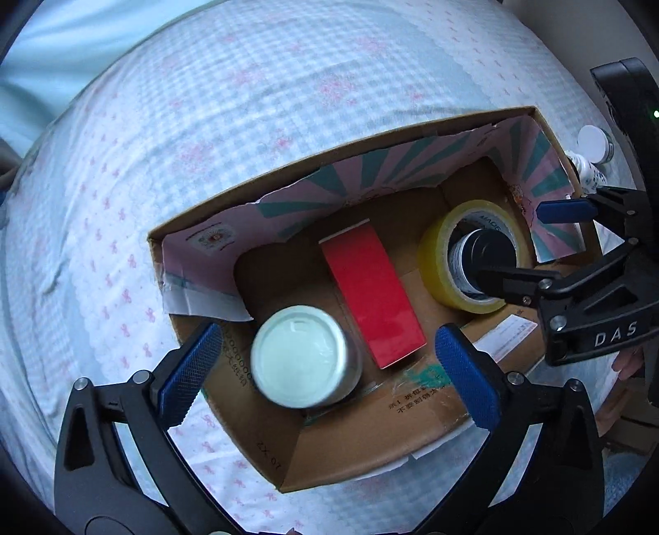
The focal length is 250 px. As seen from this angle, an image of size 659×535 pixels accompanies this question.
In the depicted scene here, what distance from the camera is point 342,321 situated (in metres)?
0.203

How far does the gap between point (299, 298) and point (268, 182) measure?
0.108m

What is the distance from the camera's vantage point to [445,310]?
208mm

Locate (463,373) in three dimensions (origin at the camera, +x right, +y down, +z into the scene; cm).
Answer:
(5.2, 4.7, 8.2)

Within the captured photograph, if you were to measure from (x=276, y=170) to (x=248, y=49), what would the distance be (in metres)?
0.271

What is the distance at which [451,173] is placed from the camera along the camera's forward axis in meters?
0.205

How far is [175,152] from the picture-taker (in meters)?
0.222

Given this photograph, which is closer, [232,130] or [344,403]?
[344,403]

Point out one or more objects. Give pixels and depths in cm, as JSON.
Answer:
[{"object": "checked bedspread", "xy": [247, 103], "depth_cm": 23.1}, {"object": "red carton", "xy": [373, 294], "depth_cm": 17.2}, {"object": "box", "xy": [297, 449], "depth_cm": 13.7}, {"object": "black-capped bottle", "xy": [492, 257], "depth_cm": 17.3}]

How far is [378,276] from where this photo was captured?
174mm

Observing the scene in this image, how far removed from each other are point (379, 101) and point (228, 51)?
22.0 centimetres

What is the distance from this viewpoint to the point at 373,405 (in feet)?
0.520

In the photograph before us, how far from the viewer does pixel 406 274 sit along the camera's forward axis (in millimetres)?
211

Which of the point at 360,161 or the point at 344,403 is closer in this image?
the point at 360,161

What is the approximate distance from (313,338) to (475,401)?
103 millimetres

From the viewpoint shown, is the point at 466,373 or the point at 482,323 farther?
the point at 482,323

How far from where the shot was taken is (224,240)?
160 millimetres

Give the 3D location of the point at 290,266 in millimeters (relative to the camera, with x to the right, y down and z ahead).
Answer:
(-32, 12, 206)
